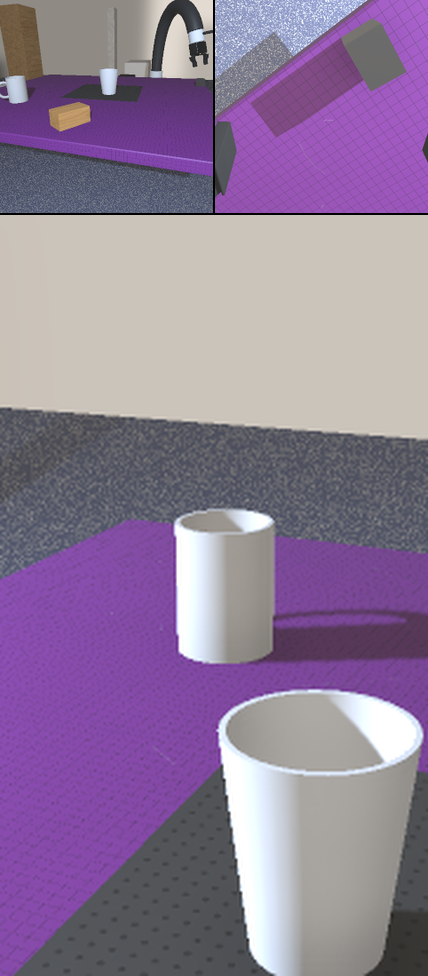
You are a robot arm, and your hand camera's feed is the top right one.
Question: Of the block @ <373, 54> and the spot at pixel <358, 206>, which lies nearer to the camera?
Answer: block @ <373, 54>

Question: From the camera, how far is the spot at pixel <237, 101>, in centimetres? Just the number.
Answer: 24.5

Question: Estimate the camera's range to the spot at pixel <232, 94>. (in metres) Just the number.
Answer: 0.957

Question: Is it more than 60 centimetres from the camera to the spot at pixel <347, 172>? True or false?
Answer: false

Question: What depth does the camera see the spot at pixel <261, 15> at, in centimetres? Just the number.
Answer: 86.1

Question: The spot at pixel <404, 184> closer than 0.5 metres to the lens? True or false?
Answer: true

